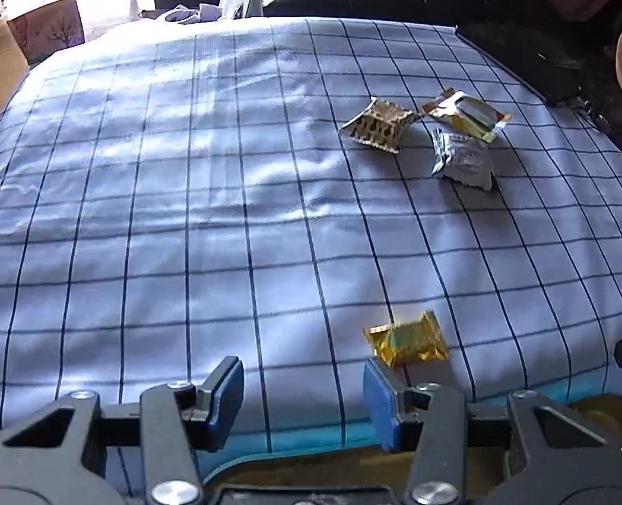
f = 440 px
[request] What's the camera depth reading for the spot at pixel [338, 156]? [inches]
[reply] approximately 13.7in
[request] Is it the small gold candy located at [406, 344] or the blue checked cloth located at [178, 225] that's closer to the camera?
[reply] the small gold candy
[request] Need to know if the spot at pixel [148, 110] is further from the camera than the spot at pixel [203, 377].
[reply] yes
[request] the depth at the gold tray located at [605, 412]? [inches]
[reply] approximately 9.7in
[request] The spot at pixel [504, 193] or the spot at pixel [342, 10]: which one is nearer the camera?
[reply] the spot at pixel [504, 193]
[request] Guess how far the spot at pixel [311, 170] is from the lens. [inches]
[reply] approximately 13.3in
[request] distance camera the spot at pixel [45, 388]
[inches]
[reply] approximately 8.8in
[request] Report the point-to-point distance between the gold tray located at [605, 412] and the blue checked cloth located at [178, 225]. [inches]
[reply] approximately 12.9in
